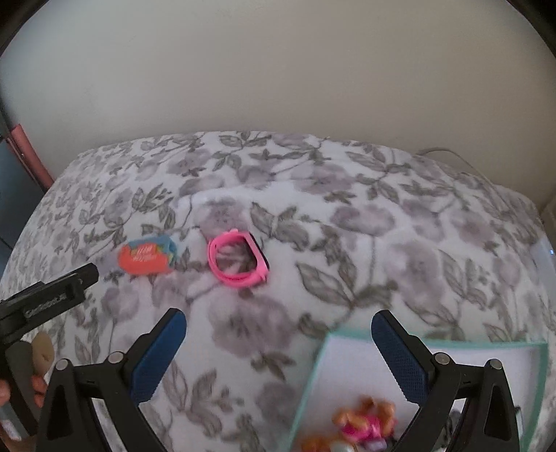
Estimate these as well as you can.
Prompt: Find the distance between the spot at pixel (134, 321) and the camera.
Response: About 18.3 centimeters

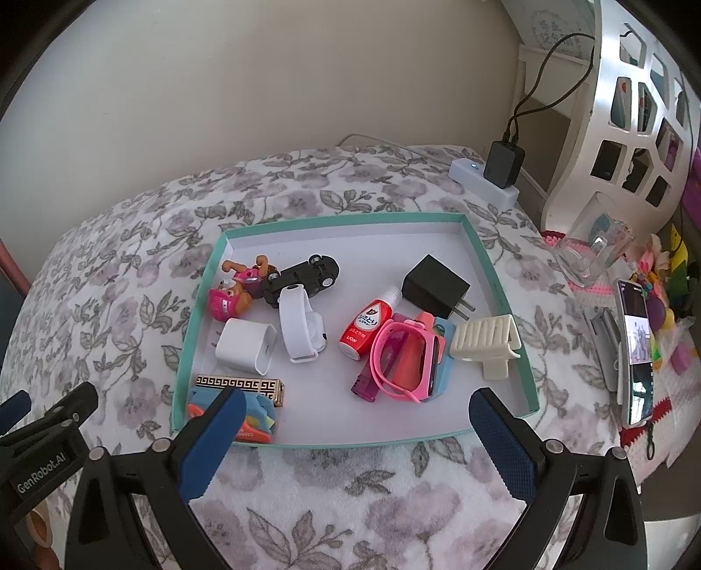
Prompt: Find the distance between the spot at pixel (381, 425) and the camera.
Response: About 19.3 centimeters

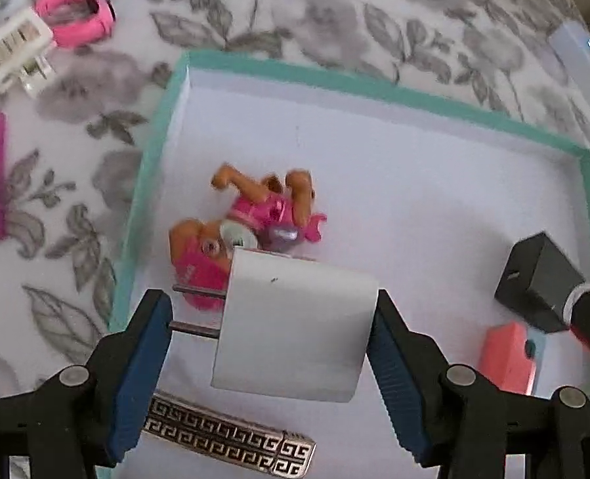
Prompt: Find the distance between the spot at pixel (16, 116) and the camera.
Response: About 19.6 centimeters

